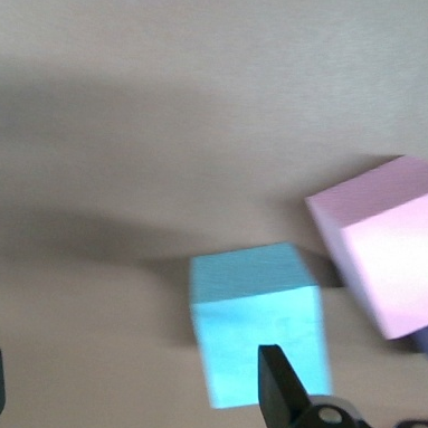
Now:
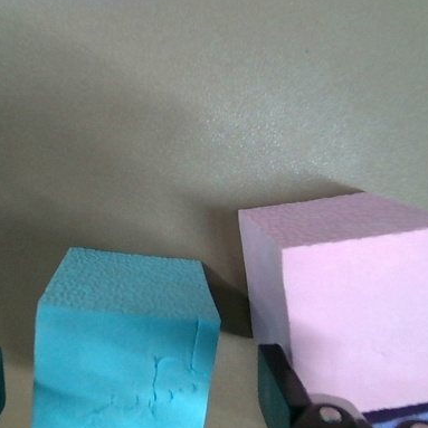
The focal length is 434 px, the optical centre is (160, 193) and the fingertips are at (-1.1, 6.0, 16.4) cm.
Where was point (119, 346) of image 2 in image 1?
[252, 317]
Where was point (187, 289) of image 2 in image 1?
[286, 268]
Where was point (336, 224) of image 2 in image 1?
[381, 195]
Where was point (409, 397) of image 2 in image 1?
out of view
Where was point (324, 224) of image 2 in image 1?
[372, 197]
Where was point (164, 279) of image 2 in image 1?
[268, 264]
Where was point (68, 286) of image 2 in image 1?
[206, 288]
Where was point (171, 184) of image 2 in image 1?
[250, 192]
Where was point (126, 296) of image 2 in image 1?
[247, 284]
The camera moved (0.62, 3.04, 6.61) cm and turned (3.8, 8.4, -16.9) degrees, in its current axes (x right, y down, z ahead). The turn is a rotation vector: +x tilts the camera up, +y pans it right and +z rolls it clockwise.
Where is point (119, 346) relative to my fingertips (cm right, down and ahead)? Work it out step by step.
In image 1: (252, 317)
Lens distortion: small
Corrected for the turn = (252, 317) rotated by (-3.8, -8.4, 16.9) degrees = (145, 359)
Shift in x = 145 - 119 = 26 px
Pixels from centre = 145 - 160 = -15 px
Depth = (focal length * move right - pixels from centre * move ahead) / shift = (434 * 0.62 - (-15) * 6.61) / 26 = (269.08 - (-99.15)) / 26 = 368.23 / 26 = 14.2 cm
Right of the camera = (x - centre x) * depth / focal length = (119 - 160) * 14.2 / 434 = -1.3 cm
Down from the camera = (y - centre y) * depth / focal length = (346 - 193) * 14.2 / 434 = 5.0 cm
Offset = (right, down, depth) - fingertips = (-1.3, 5.0, 14.2) - (-1.1, 6.0, 16.4) = (-0.2, -1.0, -2.2) cm
Between the fingers? maybe
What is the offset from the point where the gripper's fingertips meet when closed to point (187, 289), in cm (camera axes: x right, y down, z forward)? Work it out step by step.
In image 1: (286, 268)
Lens distortion: small
Corrected for the turn = (286, 268) rotated by (-3.8, -8.4, 16.9) degrees = (191, 319)
Shift in y = 319 - 289 = 30 px
Pixels from centre = 319 - 193 = 126 px
Depth = (focal length * move down - pixels from centre * move ahead) / shift = (434 * 3.04 - 126 * 6.61) / 30 = (1319.36 - 832.86) / 30 = 486.5 / 30 = 16.2 cm
Right of the camera = (x - centre x) * depth / focal length = (187 - 160) * 16.2 / 434 = 1.0 cm
Down from the camera = (y - centre y) * depth / focal length = (289 - 193) * 16.2 / 434 = 3.6 cm
Offset = (right, down, depth) - fingertips = (1.0, 3.6, 16.2) - (-1.1, 6.0, 16.4) = (2.1, -2.4, -0.2) cm
Between the fingers? no
